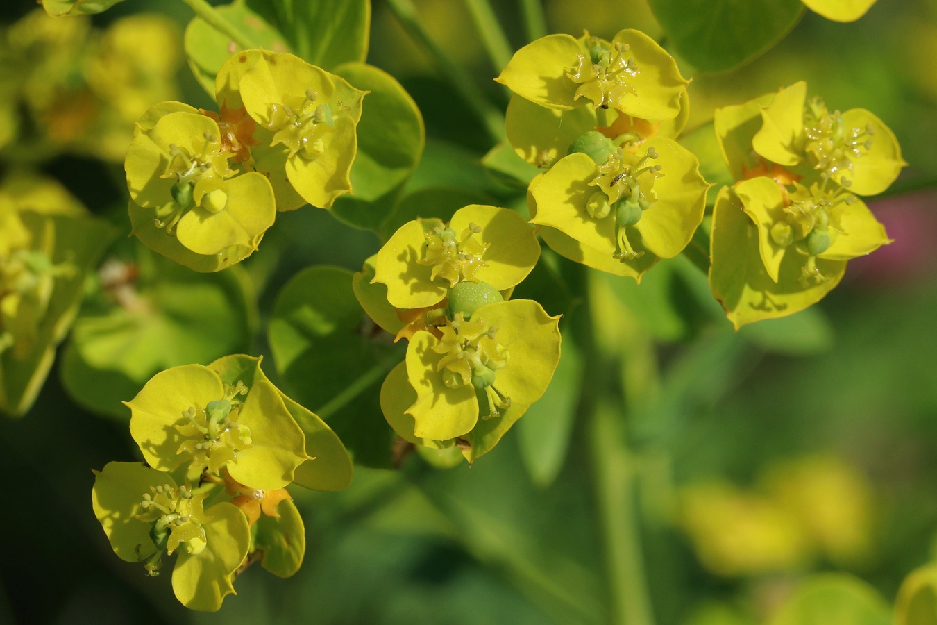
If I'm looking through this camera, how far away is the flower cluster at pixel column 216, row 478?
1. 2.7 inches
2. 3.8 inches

2.

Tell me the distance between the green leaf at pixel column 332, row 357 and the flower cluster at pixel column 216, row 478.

0.6 inches

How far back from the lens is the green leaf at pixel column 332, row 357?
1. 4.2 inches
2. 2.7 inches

1.

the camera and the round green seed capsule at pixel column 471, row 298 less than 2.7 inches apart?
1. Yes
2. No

2.

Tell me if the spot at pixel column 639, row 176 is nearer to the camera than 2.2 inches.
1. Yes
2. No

2.

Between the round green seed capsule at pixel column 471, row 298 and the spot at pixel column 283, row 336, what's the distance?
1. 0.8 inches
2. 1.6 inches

1.

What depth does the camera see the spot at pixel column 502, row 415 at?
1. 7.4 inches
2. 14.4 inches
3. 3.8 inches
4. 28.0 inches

3.

